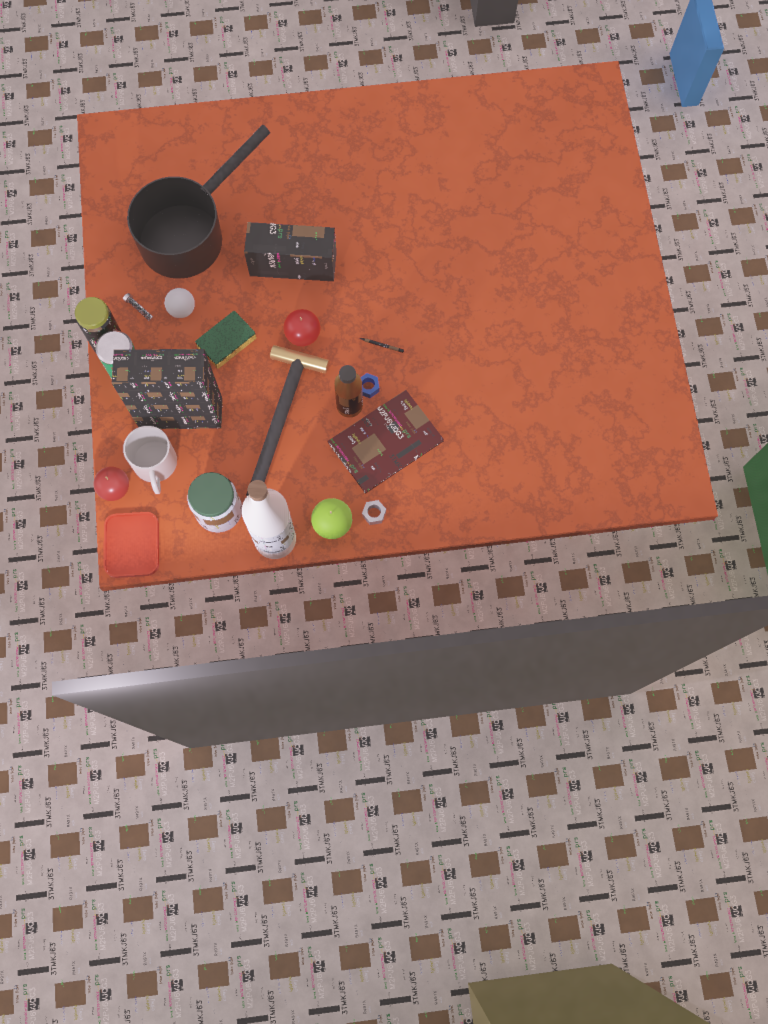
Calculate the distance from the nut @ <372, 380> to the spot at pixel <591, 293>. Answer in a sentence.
The Euclidean distance from the nut @ <372, 380> to the spot at pixel <591, 293> measures 0.47 m.

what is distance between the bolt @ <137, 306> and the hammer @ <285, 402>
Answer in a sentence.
Going straight from the bolt @ <137, 306> to the hammer @ <285, 402> covers 0.36 m.

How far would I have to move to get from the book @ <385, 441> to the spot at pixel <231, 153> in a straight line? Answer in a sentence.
A string stretched from the book @ <385, 441> to the spot at pixel <231, 153> would measure 0.70 m.

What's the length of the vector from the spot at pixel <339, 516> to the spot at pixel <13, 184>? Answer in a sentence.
A straight line from the spot at pixel <339, 516> to the spot at pixel <13, 184> would be 1.96 m long.

